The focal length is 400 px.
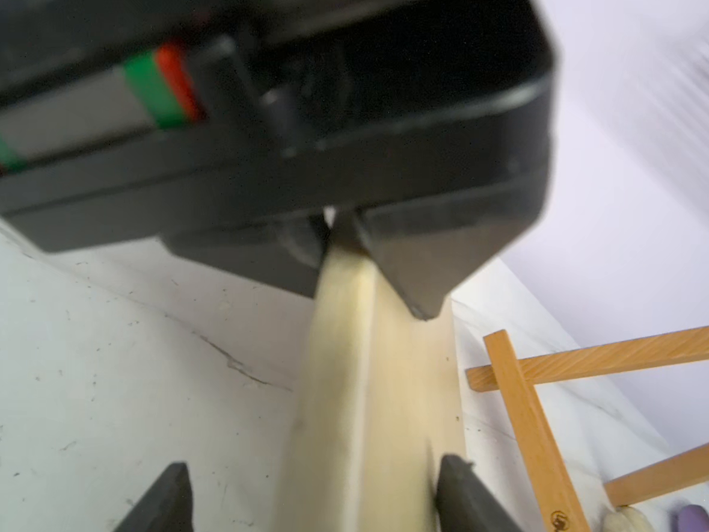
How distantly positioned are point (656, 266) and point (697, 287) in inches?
1.79

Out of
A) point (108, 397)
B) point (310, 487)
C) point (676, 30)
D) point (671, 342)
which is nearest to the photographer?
point (310, 487)

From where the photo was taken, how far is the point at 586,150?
1.785 ft

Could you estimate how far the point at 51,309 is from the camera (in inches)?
8.05

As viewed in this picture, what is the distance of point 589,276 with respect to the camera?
58.7 cm

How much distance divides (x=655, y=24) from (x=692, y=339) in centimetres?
34.3

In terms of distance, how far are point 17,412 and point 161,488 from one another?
150 mm

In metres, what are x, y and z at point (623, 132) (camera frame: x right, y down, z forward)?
(0.318, -0.151, 0.522)

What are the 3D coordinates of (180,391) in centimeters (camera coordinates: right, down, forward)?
(-10.2, 6.7, 22.6)

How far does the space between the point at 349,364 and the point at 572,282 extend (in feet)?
1.985

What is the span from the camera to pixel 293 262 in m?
0.083

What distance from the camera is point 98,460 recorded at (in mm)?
185

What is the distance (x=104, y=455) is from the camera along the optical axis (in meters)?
0.187

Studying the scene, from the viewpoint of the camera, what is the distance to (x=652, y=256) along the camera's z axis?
21.63 inches

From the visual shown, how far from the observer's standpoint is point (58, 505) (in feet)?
0.547

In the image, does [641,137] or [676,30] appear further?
[641,137]

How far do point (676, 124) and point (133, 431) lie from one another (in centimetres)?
60.7

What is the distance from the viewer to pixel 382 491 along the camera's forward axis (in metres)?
0.070

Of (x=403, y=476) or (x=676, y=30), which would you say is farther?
(x=676, y=30)

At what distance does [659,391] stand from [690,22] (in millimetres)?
418

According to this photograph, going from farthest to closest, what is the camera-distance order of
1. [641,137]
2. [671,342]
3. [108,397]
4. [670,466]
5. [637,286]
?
[637,286] > [641,137] > [670,466] > [671,342] > [108,397]

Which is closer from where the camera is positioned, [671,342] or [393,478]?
[393,478]

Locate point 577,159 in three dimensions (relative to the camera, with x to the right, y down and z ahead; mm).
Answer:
(280, -128, 551)
